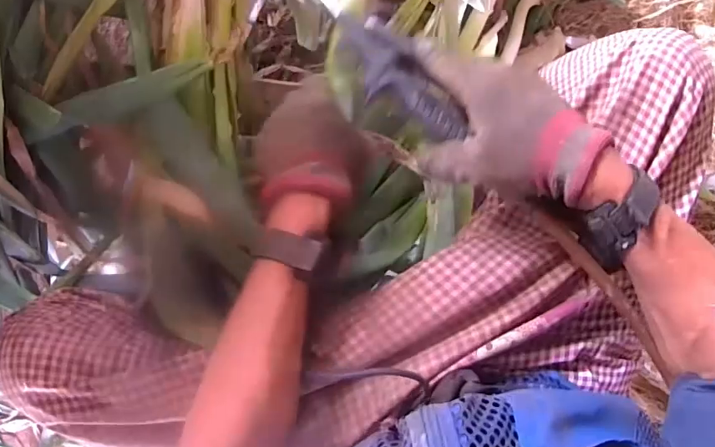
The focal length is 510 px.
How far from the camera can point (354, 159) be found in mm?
392

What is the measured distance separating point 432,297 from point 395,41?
0.20 meters

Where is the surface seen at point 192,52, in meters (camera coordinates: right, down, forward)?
(-0.161, -0.167, 0.465)

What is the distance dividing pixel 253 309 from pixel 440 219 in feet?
0.70

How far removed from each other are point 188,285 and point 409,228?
8.71 inches

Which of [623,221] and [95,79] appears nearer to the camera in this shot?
[623,221]

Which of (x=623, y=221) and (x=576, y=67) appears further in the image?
(x=576, y=67)

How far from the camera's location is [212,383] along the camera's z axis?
1.080ft

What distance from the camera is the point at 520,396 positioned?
29.0 cm

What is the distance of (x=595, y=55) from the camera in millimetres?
458

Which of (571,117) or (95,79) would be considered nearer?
(571,117)

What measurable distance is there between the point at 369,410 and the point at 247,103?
33.5cm

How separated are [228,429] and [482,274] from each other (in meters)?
0.21

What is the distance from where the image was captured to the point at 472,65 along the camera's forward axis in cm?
33.7

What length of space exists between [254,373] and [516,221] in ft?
0.80

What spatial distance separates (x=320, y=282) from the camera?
0.40 meters

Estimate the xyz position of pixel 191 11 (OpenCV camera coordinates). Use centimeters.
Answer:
(-16.2, -21.0, 45.7)

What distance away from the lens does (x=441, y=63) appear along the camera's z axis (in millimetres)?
348

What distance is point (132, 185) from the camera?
48.9 centimetres

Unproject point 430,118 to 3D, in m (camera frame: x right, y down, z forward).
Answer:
(0.053, -0.073, 0.358)

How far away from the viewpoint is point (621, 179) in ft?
0.99
